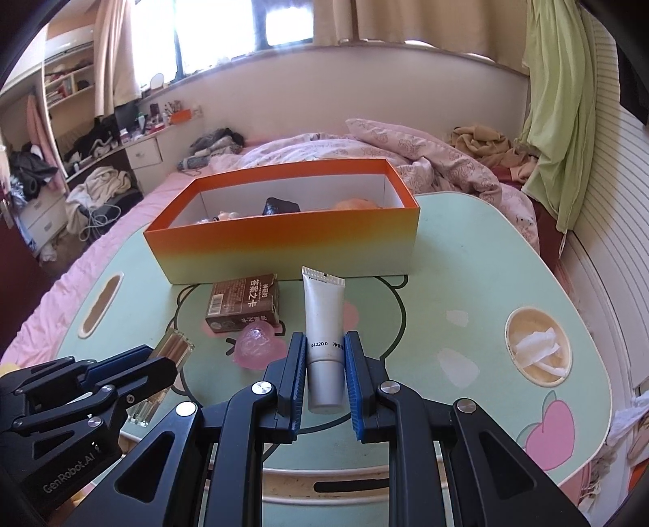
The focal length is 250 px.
**how far away is the point at 275,139 from the point at 203,322
(Unit: centimetres)**
138.4

**Point to the silver-white cream tube. It may not be in the frame, in which case answer 'none'.**
324,333

